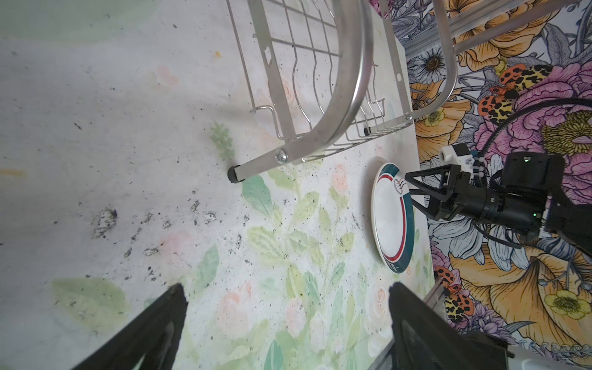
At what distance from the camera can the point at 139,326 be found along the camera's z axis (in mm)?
67

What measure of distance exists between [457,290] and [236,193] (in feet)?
2.572

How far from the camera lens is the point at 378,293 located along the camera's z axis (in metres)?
0.373

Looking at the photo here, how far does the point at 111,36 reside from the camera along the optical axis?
0.151m

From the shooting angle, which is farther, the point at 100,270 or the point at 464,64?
the point at 464,64

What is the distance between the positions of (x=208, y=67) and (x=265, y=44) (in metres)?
0.084

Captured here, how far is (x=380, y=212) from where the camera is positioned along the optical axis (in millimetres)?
412

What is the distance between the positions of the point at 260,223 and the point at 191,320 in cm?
9.5

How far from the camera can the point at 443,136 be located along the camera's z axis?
678 mm

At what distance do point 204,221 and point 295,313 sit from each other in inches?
5.81

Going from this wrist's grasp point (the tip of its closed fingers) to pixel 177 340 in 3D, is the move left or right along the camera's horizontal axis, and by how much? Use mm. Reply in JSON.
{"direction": "left", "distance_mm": 47}

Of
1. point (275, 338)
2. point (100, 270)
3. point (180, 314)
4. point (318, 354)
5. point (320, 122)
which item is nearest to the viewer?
point (180, 314)

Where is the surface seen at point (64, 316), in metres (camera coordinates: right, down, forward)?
(-0.131, 0.075, 0.120)

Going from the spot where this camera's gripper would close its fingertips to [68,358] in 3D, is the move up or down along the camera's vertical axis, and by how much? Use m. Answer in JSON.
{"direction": "down", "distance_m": 0.046}

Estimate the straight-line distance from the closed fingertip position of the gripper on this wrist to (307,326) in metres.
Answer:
0.191

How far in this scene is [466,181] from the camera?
0.381m

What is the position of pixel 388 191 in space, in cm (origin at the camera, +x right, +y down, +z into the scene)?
(21.3, 2.5, 45.0)

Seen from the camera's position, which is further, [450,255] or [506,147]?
[450,255]

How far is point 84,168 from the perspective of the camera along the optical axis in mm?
133

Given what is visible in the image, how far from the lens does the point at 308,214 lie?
10.69 inches

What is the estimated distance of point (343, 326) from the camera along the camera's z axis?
0.293m

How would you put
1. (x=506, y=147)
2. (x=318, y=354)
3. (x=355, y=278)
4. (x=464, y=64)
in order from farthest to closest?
1. (x=464, y=64)
2. (x=506, y=147)
3. (x=355, y=278)
4. (x=318, y=354)

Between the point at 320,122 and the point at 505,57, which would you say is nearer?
the point at 320,122

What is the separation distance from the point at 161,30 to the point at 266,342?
0.286 meters

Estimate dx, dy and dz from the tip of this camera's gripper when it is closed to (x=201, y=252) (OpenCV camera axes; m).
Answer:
(-0.075, 0.008, 0.081)

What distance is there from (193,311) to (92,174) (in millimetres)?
118

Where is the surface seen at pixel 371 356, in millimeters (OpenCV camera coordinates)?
(132, 267, 333)
